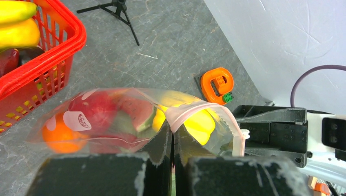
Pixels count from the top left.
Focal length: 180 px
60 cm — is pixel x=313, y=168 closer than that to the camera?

yes

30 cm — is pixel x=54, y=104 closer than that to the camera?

no

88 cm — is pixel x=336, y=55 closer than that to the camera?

yes

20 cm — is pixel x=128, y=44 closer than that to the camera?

no

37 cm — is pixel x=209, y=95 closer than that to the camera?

no

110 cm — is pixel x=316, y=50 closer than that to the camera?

yes

